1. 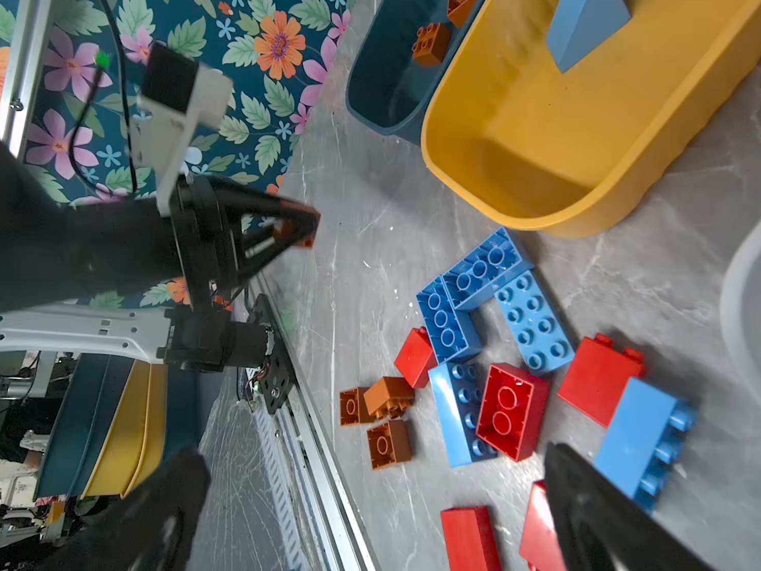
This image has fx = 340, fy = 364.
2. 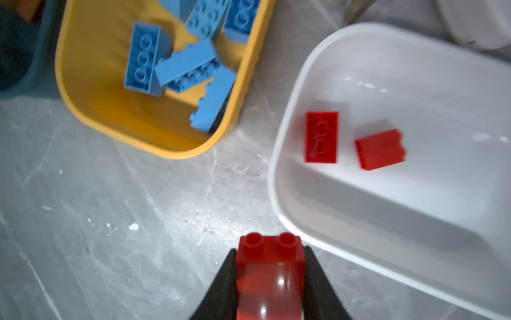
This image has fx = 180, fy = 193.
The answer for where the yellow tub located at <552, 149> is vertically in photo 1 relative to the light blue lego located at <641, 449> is up.
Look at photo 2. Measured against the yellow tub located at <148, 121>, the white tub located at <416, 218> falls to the right in the image.
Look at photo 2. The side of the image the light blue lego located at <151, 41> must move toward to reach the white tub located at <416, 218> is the right.
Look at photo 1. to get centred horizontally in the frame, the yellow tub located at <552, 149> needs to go left.
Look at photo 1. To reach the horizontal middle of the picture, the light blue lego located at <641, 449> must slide left.
